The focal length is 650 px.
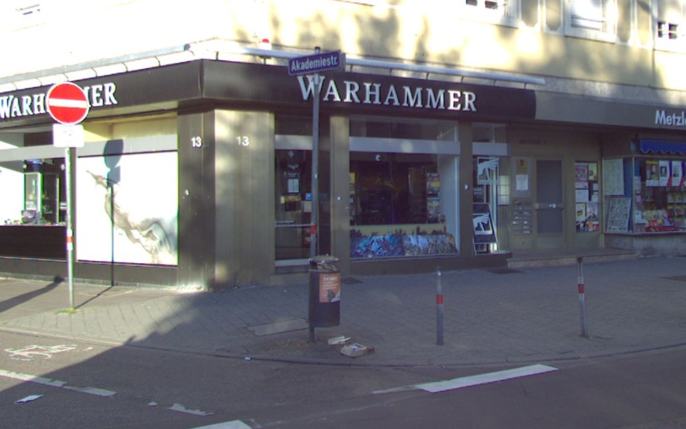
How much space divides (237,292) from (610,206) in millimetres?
9639

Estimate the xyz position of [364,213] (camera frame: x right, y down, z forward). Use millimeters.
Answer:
(491, -29, 14237)

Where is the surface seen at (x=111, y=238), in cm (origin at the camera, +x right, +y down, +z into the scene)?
(-419, 42, 1239)

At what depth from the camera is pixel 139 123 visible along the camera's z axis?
1302cm

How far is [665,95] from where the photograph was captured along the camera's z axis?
15.1 metres

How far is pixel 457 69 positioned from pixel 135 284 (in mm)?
7135

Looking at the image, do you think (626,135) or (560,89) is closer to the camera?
(560,89)

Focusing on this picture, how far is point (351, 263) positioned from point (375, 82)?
10.5 ft

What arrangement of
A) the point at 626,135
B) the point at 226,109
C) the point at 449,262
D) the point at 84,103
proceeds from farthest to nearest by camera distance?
the point at 626,135 > the point at 449,262 > the point at 226,109 > the point at 84,103

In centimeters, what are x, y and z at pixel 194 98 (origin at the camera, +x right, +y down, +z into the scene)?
(-226, -175, 1028)

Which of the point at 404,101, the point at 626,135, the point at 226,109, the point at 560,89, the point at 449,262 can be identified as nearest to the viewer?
the point at 226,109

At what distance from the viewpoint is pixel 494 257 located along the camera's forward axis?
13.1 metres

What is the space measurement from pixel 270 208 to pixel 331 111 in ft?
6.49

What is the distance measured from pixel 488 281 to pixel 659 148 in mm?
6283

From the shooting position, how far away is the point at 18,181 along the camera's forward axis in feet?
50.6

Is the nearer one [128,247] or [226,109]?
[226,109]

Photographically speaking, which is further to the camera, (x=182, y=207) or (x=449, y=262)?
(x=449, y=262)

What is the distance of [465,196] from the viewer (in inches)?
503

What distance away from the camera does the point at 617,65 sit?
1449cm

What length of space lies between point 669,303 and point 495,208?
5053mm

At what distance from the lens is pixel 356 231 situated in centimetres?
1239

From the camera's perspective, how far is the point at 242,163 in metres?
11.0

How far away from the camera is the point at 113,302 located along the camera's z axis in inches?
428
